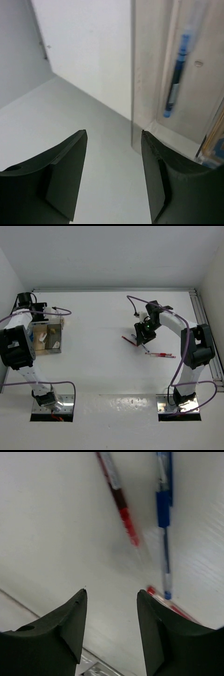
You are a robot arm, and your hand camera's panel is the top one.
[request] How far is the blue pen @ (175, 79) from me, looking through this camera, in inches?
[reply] 8.0 inches
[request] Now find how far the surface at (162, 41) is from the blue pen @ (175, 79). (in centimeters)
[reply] 4.5 centimeters
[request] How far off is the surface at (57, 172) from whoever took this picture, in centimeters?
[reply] 8.7 centimeters
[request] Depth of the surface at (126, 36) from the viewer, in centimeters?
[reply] 21.5 centimeters
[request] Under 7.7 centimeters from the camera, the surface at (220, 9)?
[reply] no
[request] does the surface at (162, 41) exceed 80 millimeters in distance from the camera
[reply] yes
